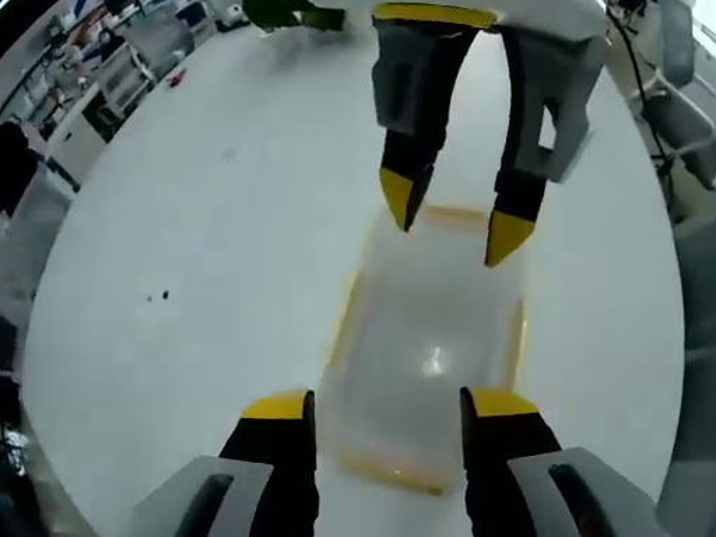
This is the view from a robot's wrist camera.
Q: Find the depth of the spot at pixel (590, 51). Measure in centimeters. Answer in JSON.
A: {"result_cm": 5.2}
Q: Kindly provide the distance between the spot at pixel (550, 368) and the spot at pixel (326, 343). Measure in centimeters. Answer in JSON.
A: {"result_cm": 19.0}
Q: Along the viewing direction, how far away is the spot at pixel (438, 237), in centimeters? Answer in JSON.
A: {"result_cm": 26.4}
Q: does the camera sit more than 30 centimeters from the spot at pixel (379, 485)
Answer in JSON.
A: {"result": false}
